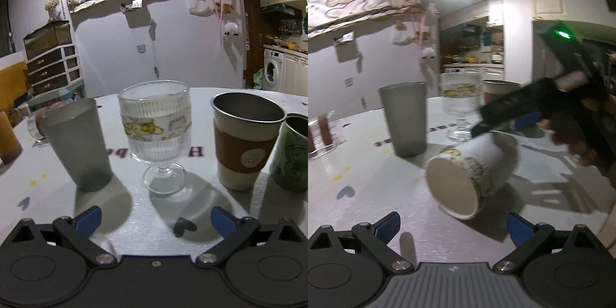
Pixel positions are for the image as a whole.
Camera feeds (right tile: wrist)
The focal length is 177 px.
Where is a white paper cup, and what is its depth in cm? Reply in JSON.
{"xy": [473, 175], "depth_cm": 13.0}
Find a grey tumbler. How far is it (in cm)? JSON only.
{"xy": [406, 118], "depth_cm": 23.8}
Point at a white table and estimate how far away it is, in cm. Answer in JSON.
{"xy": [358, 189], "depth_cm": 21.0}
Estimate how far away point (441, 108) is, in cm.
53.5
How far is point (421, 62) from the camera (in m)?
1.088
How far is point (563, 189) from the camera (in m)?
0.198
